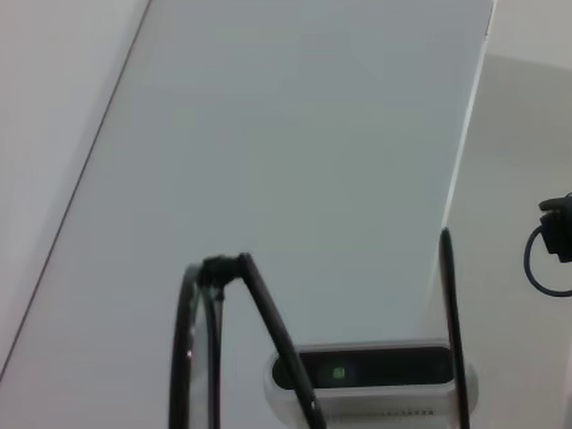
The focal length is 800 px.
**Question:** Estimate, in the real 3D scene, the distance from the point at column 35, row 359 to the point at column 334, row 300. Use cm. Reply in plain English.
**Answer:** The straight-line distance between the point at column 35, row 359 and the point at column 334, row 300 is 30.8 cm.

**Question:** What's the range from the camera to the point at column 21, row 362 in cm? Reply in plain English.
**Answer:** The estimated depth of the point at column 21, row 362 from the camera is 81.8 cm.

**Question:** The point at column 327, row 64 and the point at column 549, row 9: which one is nearer to the camera? Reply in plain English.
**Answer:** Of the point at column 327, row 64 and the point at column 549, row 9, the one in front from the camera's view is the point at column 327, row 64.

**Question:** How far is the point at column 549, row 9 to the point at column 21, row 362 in cm? Reply in plain English.
**Answer:** The distance separating the point at column 549, row 9 and the point at column 21, row 362 is roughly 163.0 cm.

**Question:** Distance, the point at column 462, row 83 to the point at column 542, row 154 in cm? Reply in plain English.
**Answer:** The estimated distance from the point at column 542, row 154 to the point at column 462, row 83 is 114.6 cm.

**Question:** Work out how far the point at column 542, row 154 is from the camera's viewpoint. Use cm. Reply in plain English.
**Answer:** Measured from the camera, the point at column 542, row 154 is 193.1 cm away.

**Question:** Give me the depth of the point at column 334, row 300. Use cm. Reply in plain English.
**Answer:** By my estimate, the point at column 334, row 300 is 80.9 cm from the camera.

**Question:** Say the depth of the point at column 462, row 83. Use cm. Reply in plain English.
**Answer:** The point at column 462, row 83 appears at a camera distance of 86.7 cm.

